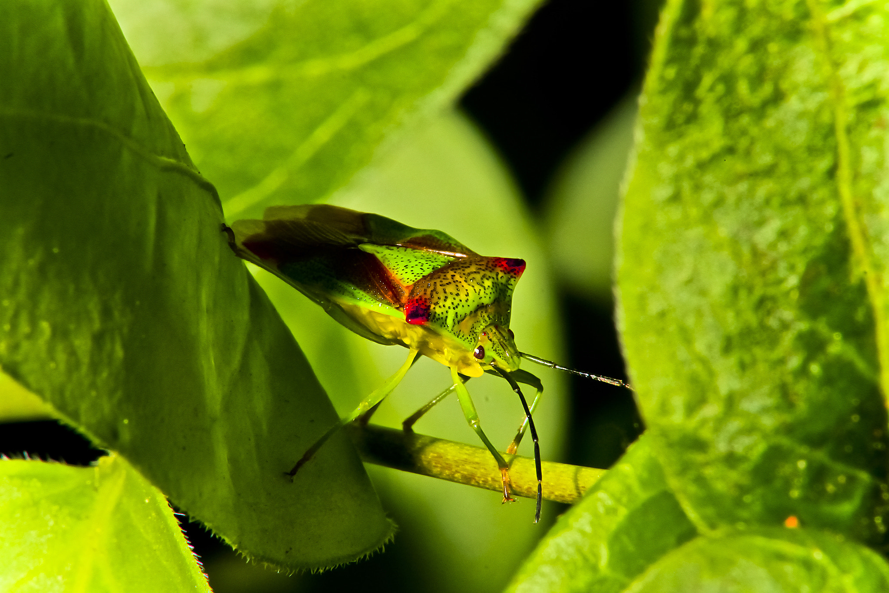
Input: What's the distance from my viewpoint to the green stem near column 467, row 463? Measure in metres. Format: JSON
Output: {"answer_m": 0.051}
